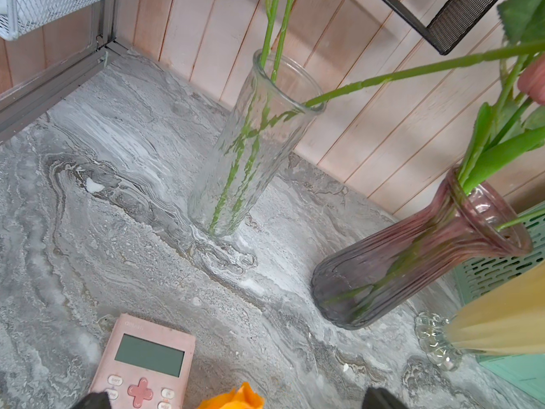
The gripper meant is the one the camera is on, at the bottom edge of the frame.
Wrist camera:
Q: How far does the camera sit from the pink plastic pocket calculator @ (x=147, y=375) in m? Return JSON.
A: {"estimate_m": 0.245}
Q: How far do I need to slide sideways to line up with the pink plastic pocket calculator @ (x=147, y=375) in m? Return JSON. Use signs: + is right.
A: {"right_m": -0.079}
